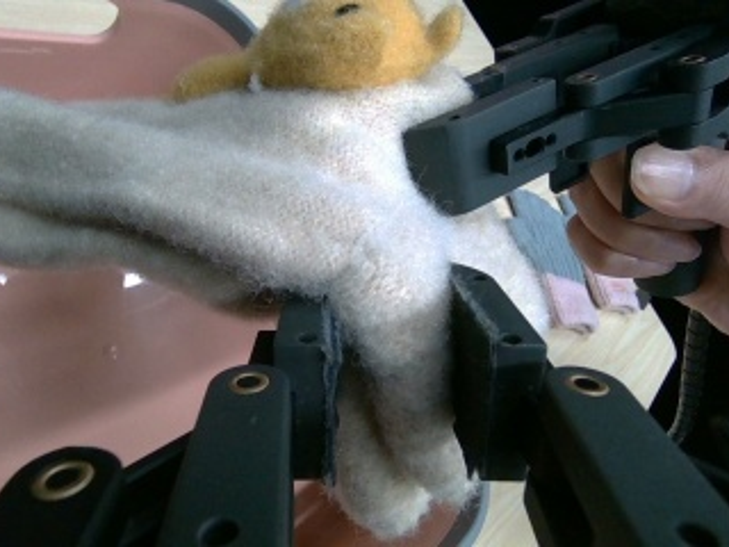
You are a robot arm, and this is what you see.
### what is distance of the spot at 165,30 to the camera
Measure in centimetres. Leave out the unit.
23.5

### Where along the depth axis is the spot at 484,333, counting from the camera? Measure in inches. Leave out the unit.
3.1

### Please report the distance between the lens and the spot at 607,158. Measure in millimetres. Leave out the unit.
178

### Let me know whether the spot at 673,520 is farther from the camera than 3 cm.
Yes

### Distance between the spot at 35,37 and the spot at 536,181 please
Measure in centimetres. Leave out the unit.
51.6

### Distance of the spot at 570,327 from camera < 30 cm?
No

